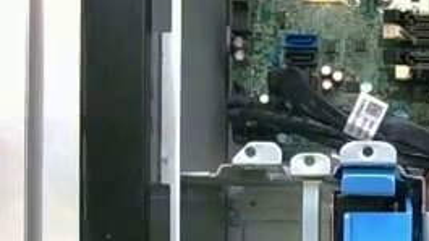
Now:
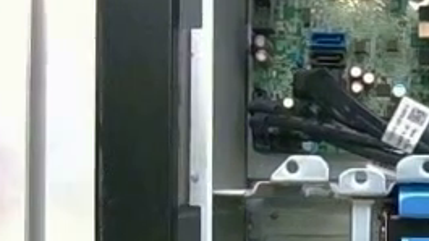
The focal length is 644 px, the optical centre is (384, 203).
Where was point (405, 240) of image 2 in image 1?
[347, 214]
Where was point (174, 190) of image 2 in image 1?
[146, 171]
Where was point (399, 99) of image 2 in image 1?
[360, 95]
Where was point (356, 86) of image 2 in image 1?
[327, 83]
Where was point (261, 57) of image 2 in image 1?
[239, 57]
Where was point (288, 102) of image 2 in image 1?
[265, 98]
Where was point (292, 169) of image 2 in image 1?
[250, 153]
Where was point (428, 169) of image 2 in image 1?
[367, 153]
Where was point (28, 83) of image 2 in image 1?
[26, 81]
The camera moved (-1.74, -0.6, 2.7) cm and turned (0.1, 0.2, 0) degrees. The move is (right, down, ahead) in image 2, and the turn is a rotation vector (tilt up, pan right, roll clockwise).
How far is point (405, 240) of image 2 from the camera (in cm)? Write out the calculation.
Same point in image 1: (347, 214)
Lens distortion: small
With the camera's turn undone = (347, 214) rotated by (-0.1, -0.2, 0) degrees = (345, 215)
Disparity in x = 345 − 405 = -60 px
Pixels from centre = 345 − 384 = -39 px
Depth = (focal length × move right − pixels from centre × move ahead) / disparity = (644 × (-1.74) − (-39) × 2.7) / (-60) = (-1120.56 − (-105.3)) / (-60) = -1015.26 / (-60) = 16.9 cm
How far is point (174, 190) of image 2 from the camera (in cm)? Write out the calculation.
Same point in image 1: (146, 171)
Lens distortion: small
With the camera's turn undone = (146, 171) rotated by (-0.1, -0.2, 0) degrees = (143, 172)
Disparity in x = 143 − 174 = -31 px
Pixels from centre = 143 − 384 = -241 px
Depth = (focal length × move right − pixels from centre × move ahead) / disparity = (644 × (-1.74) − (-241) × 2.7) / (-31) = (-1120.56 − (-650.7)) / (-31) = -469.86 / (-31) = 15.2 cm
